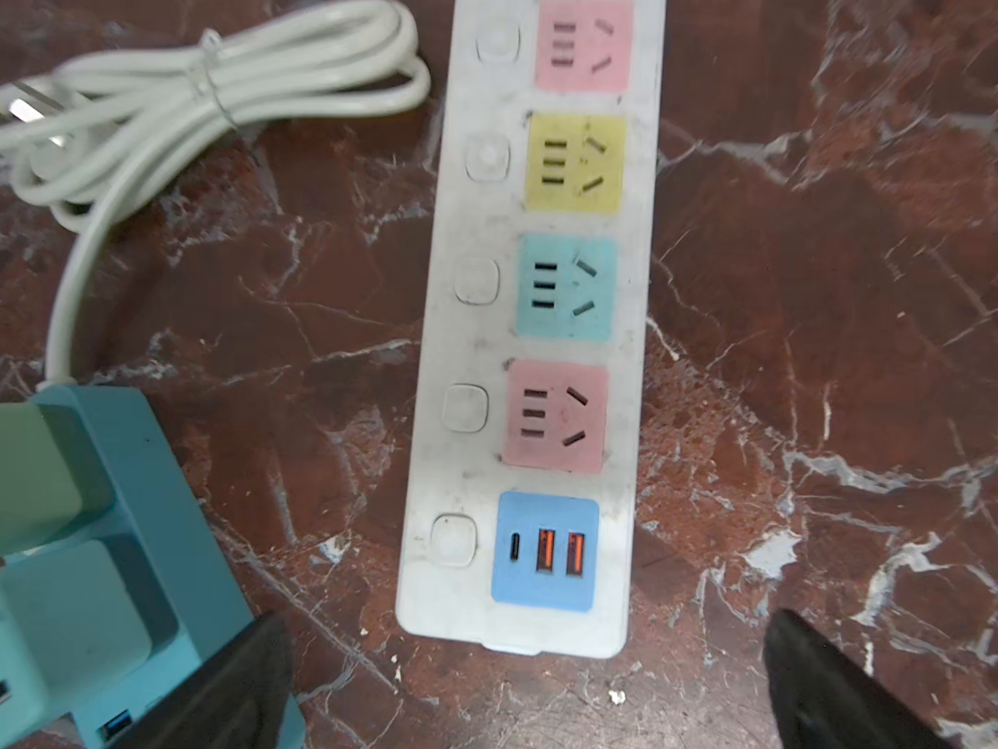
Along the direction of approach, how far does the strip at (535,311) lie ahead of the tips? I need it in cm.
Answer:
9.7 centimeters from the fingertips.
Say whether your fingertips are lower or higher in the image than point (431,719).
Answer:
The fingertips are higher in the image.
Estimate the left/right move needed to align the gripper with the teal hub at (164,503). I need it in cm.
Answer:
Maybe 14.1 centimeters left.
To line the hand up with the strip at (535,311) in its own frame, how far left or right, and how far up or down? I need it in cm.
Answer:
Shift 0.4 centimeters right and 2.8 centimeters up.
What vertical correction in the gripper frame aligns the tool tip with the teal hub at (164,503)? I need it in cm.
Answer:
Shift 4.1 centimeters down.
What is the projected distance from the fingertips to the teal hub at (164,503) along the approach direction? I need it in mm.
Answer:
86 millimeters more.
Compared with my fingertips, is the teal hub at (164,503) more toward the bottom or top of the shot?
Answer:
The teal hub at (164,503) is nearer the top of the shot than the fingertips.
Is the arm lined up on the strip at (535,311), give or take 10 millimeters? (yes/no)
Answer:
No
